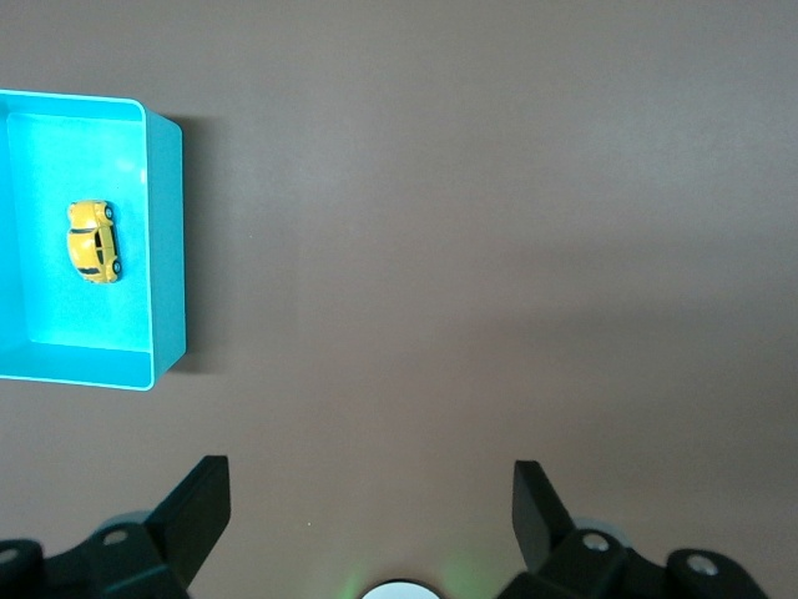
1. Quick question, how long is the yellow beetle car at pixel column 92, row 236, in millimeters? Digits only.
104
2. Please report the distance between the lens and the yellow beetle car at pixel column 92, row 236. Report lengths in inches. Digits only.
23.5
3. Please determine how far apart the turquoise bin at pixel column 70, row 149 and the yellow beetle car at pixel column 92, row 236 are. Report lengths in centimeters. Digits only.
11.8
